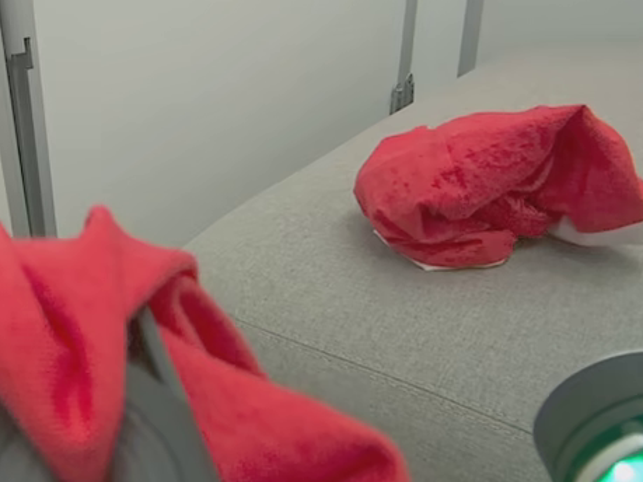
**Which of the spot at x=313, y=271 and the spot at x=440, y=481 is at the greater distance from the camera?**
the spot at x=313, y=271

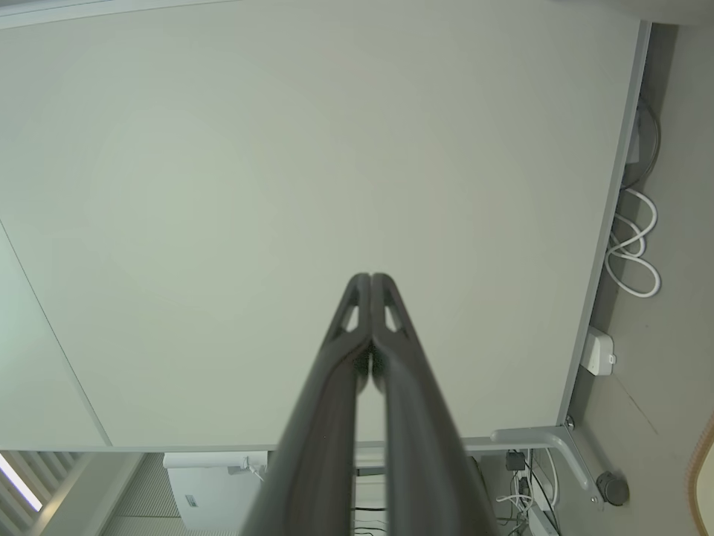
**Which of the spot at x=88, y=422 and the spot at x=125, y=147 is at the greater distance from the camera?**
the spot at x=88, y=422

